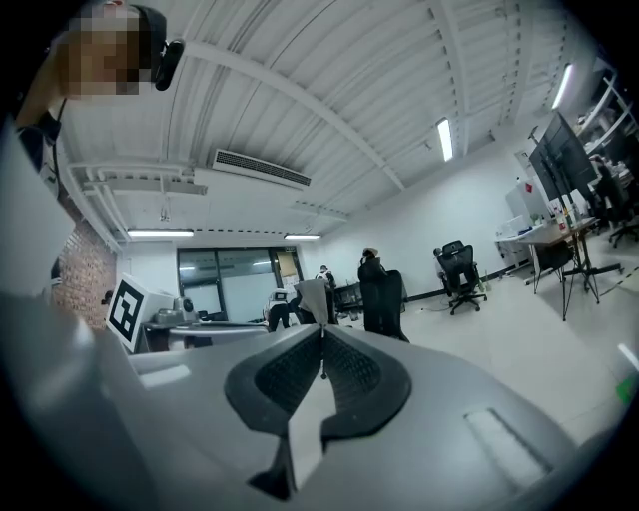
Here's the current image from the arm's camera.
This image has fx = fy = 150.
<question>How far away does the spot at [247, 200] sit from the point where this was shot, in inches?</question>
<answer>The spot at [247, 200] has a depth from the camera of 82.0 in.</answer>
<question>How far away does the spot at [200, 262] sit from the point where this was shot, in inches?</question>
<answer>The spot at [200, 262] has a depth from the camera of 118.2 in.</answer>
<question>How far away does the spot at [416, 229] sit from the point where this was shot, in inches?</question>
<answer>The spot at [416, 229] has a depth from the camera of 125.7 in.</answer>
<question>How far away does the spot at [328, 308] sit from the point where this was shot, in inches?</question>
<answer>The spot at [328, 308] has a depth from the camera of 66.7 in.</answer>
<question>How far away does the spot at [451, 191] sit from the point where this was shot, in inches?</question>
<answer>The spot at [451, 191] has a depth from the camera of 101.0 in.</answer>
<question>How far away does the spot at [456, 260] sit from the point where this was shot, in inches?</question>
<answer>The spot at [456, 260] has a depth from the camera of 64.7 in.</answer>
